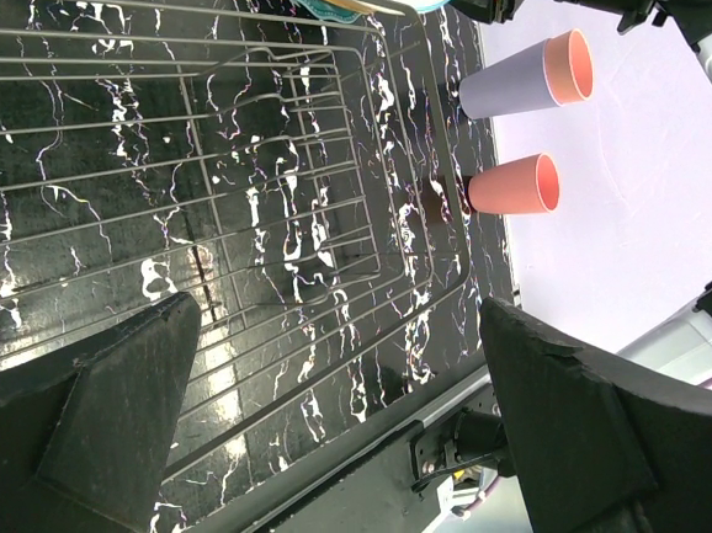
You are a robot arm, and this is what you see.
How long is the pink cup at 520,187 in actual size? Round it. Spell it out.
twelve centimetres
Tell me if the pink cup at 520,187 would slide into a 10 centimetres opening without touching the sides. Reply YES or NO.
YES
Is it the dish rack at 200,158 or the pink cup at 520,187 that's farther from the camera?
the pink cup
